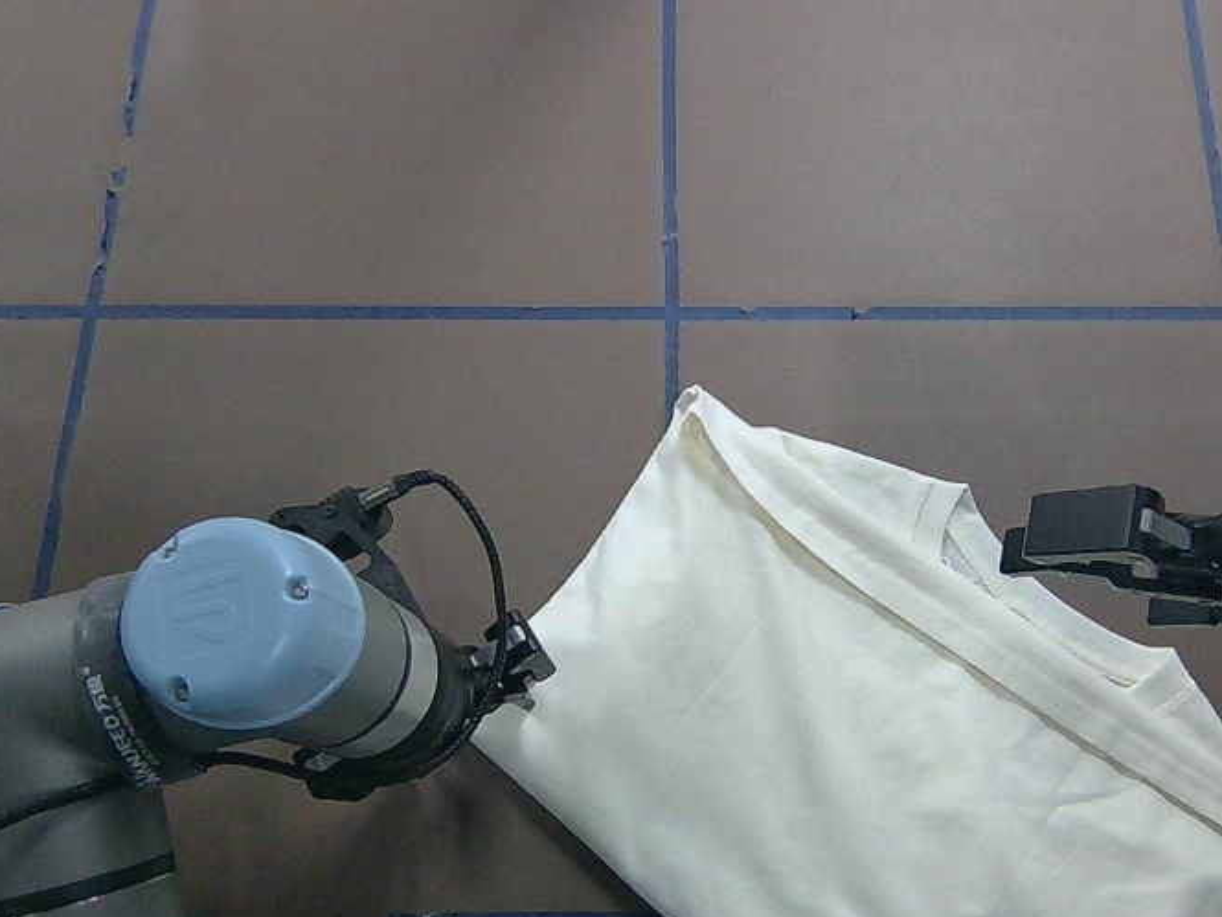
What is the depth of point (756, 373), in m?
0.886
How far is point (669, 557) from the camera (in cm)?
80.1
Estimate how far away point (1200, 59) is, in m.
0.979
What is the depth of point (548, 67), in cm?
97.4
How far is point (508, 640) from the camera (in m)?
0.680
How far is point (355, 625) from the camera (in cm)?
49.9
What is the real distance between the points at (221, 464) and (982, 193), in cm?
56.6
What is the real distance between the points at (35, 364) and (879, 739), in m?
0.622
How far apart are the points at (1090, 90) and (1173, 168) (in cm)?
8.8
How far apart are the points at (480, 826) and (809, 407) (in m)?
0.346
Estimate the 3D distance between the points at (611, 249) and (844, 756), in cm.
38.9
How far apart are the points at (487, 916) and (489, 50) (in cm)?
62.3
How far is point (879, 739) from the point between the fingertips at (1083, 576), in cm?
22.4
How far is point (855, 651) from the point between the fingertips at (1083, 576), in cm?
22.6
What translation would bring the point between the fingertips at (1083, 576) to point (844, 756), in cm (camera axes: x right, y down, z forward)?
-9.4, 12.4, 17.0
